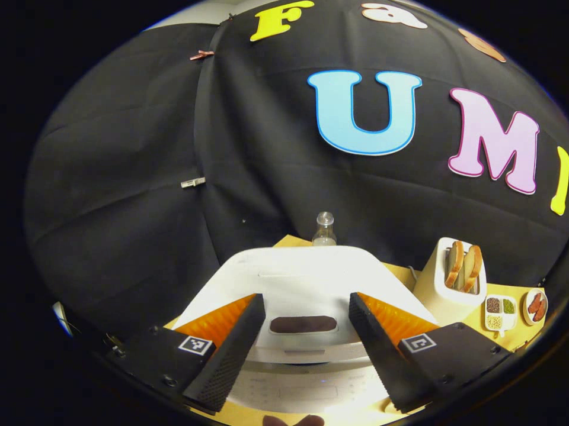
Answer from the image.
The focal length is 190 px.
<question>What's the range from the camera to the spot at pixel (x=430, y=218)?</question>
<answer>42.6 cm</answer>
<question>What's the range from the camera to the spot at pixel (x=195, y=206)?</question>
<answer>77.9 cm</answer>
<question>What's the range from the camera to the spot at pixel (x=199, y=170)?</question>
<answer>74.6 cm</answer>
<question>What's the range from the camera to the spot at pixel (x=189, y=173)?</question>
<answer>72.0 cm</answer>
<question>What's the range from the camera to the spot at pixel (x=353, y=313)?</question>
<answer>12.7 cm</answer>
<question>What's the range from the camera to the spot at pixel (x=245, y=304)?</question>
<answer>12.8 cm</answer>
